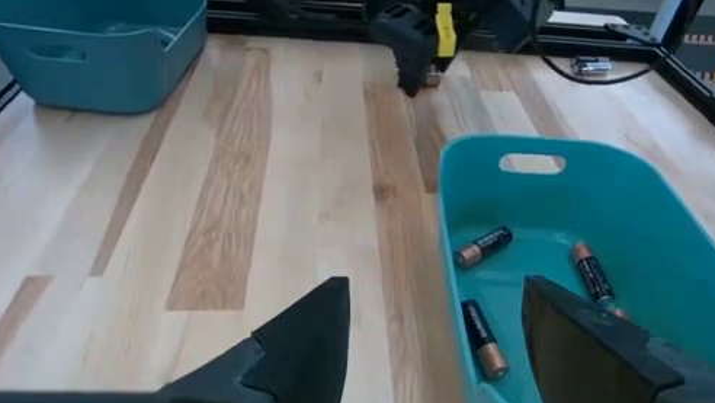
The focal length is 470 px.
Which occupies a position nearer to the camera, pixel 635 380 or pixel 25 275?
pixel 635 380

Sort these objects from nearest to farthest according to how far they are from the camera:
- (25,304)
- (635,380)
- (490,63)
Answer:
(635,380) < (25,304) < (490,63)

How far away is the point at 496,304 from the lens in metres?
0.30

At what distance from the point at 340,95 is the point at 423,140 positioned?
10.9cm

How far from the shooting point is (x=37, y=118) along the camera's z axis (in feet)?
1.40

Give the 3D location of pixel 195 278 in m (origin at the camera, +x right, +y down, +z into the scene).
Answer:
(-0.103, 0.049, 0.306)

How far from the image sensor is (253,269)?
1.036 feet

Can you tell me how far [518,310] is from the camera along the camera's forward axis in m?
0.30

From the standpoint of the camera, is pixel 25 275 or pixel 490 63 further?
pixel 490 63

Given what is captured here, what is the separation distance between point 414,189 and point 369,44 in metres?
0.28

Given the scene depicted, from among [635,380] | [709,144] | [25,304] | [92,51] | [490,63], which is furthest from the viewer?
[490,63]

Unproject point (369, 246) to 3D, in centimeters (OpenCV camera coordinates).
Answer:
(0.9, 3.2, 33.7)

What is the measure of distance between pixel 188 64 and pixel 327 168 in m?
0.21

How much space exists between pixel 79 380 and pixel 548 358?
0.835ft

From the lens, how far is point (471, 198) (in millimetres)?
333

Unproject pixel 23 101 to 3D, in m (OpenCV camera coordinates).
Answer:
(-0.300, -0.090, 0.446)

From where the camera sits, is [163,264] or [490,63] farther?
[490,63]

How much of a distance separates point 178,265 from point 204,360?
74 millimetres

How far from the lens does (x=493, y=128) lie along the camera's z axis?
18.52 inches

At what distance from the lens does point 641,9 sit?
3.32 meters

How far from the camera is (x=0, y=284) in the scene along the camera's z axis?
294mm

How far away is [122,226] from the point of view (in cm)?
33.6

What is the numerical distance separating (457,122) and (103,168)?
0.32 m
